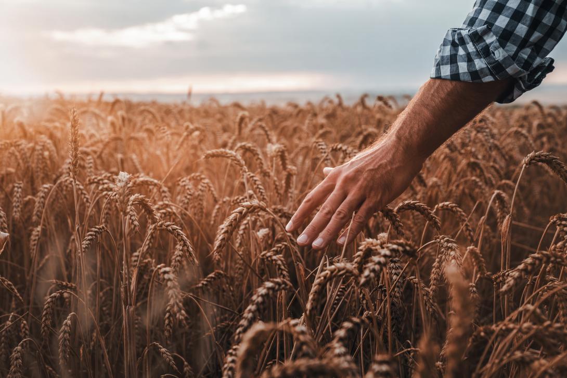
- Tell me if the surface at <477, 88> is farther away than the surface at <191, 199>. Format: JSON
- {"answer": false}
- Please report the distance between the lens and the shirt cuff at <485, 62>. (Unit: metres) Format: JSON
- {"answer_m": 0.638}
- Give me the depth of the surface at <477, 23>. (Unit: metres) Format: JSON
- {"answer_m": 0.659}
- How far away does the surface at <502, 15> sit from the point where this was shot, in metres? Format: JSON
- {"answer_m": 0.638}
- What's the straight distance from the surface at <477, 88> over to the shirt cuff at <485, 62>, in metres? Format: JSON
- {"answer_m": 0.038}
